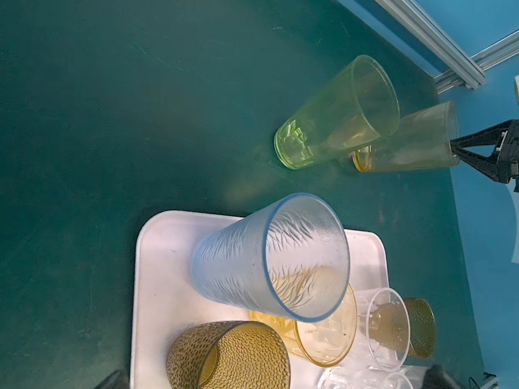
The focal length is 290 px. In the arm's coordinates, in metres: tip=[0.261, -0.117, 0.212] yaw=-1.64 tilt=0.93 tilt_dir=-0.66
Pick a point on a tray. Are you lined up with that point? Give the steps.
Tray: at (170, 307)
Where the gripper would land if lowered straight down: (133, 333)
Gap right in the picture ≈ 0.031 m
Gap up in the picture ≈ 0.018 m
Picture right, in the arm's axes = (cos(yaw), sin(yaw)) = (cos(-1.64), sin(-1.64)) = (-0.069, -0.998)
Picture up, in the arm's axes = (-sin(yaw), cos(yaw)) = (0.998, -0.069)
Move = gap right × picture right + gap up × picture up = 0.031 × (-0.069, -0.998) + 0.018 × (0.998, -0.069) = (0.016, -0.032) m
New position = tip + move = (0.261, -0.117) + (0.016, -0.032) = (0.277, -0.149) m
Length of the move = √(0.016² + (-0.032)²) = 0.036 m
Lined up (within 0.02 m)? 0.036 ≥ 0.02, so no
